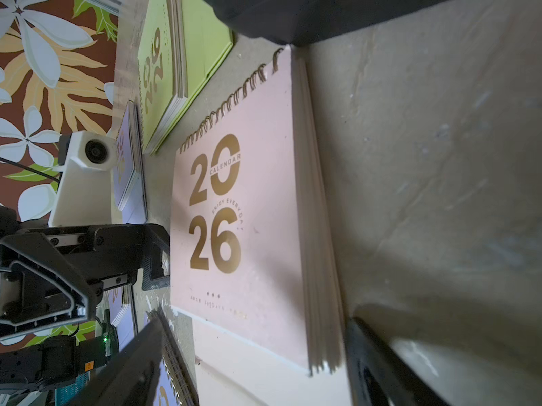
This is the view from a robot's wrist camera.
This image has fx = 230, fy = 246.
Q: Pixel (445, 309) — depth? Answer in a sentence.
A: Along the camera's viewing axis, pixel (445, 309) is 8.0 centimetres out.
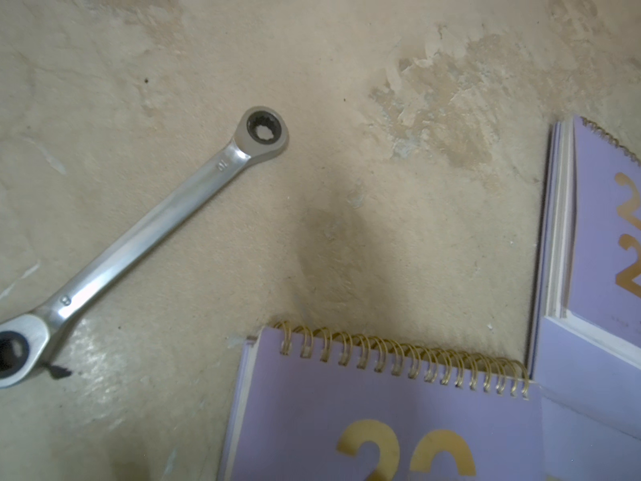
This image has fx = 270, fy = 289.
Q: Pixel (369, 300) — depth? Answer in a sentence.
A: Along the camera's viewing axis, pixel (369, 300) is 13.3 centimetres out.
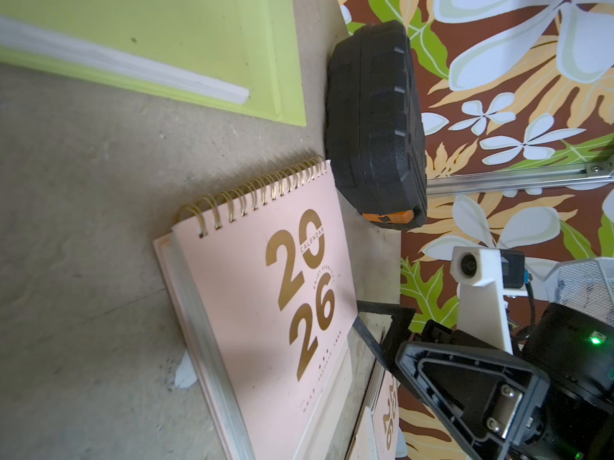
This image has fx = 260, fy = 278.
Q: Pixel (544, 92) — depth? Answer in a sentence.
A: Along the camera's viewing axis, pixel (544, 92) is 40.6 centimetres out.
